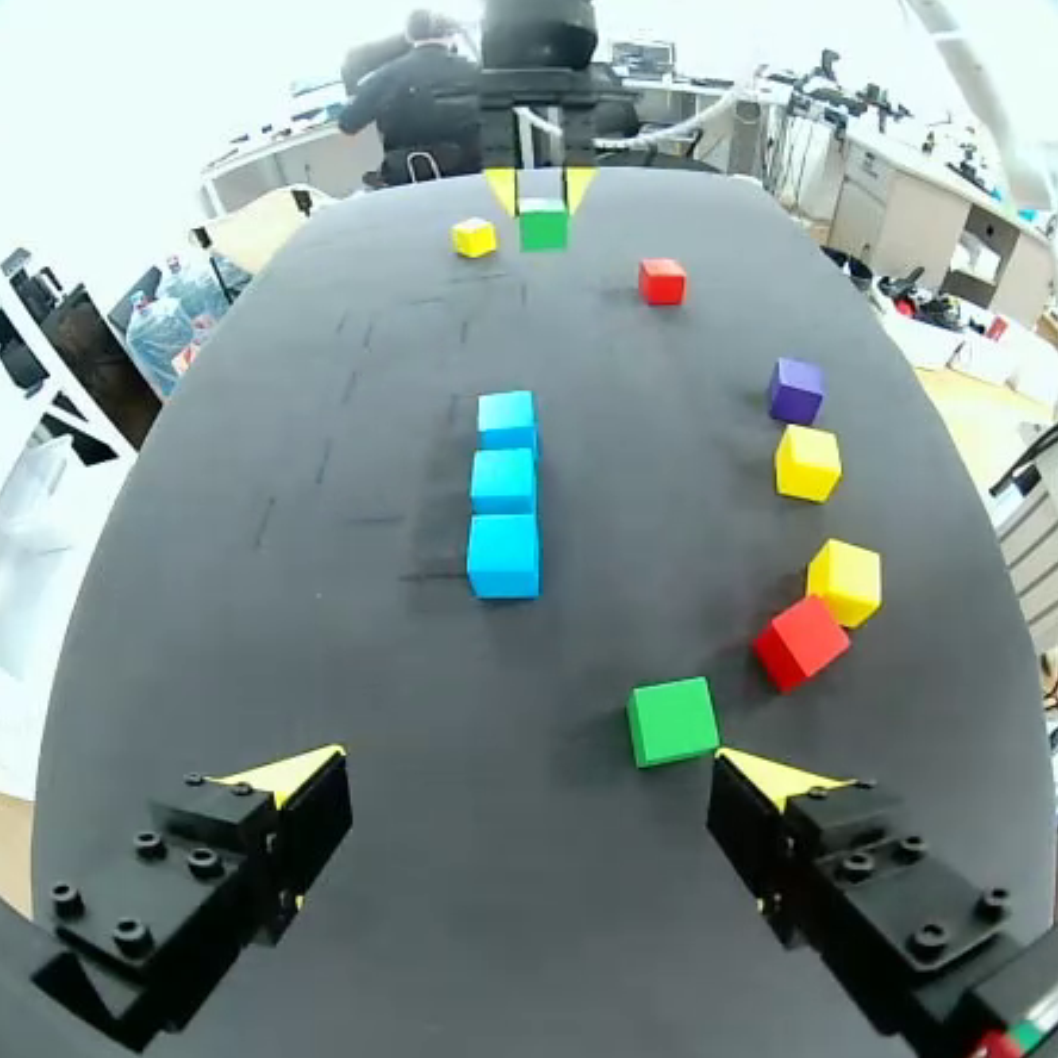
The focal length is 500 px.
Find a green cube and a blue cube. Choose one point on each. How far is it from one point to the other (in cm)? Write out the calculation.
Green cube: pixel (673, 716), depth ≈ 18.6 cm
Blue cube: pixel (501, 539), depth ≈ 23.0 cm
Difference in the image plane ≈ 9.9 cm
Depth difference = 23.0 - 18.6 = 4.4 cm
Distance = sqrt(difference in the image plane^2 + depth difference^2) = sqrt(9.9^2 + 4.4^2) = 10.8 cm
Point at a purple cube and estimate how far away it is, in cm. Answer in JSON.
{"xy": [799, 382], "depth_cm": 26.5}
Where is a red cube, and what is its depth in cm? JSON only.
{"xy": [804, 639], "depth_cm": 19.3}
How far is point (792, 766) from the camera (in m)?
0.195
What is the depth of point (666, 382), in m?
0.312
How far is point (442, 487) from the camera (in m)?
0.285
